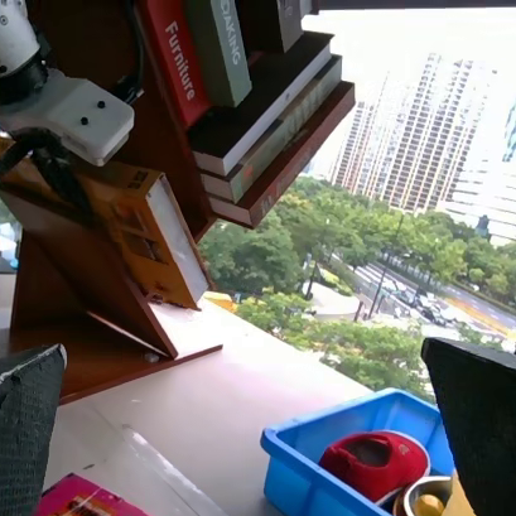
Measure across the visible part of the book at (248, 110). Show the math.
True span ~ 19.6 cm
Endpoints: (197, 164), (322, 34)
Span in pixels = sqrt((322 - 197)**2 + (164 - 34)**2) = 180 px
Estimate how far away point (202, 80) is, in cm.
48.1
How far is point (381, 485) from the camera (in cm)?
39.0
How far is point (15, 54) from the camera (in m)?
0.330
